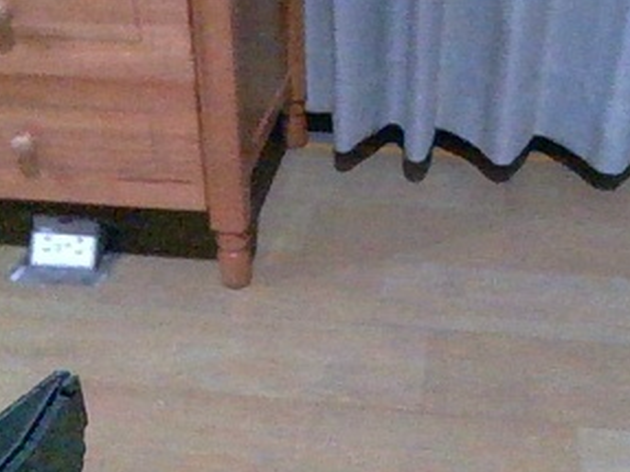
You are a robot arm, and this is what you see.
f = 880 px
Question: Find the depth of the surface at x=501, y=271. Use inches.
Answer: approx. 41.3 in

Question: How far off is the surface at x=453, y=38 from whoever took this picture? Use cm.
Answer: approx. 106.6 cm

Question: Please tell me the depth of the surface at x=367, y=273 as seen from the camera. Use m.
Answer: approx. 1.055 m

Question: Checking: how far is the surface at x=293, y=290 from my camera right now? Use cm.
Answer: approx. 103.0 cm

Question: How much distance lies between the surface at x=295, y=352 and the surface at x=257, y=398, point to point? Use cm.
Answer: approx. 7.6 cm

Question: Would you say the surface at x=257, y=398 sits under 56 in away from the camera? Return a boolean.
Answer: true

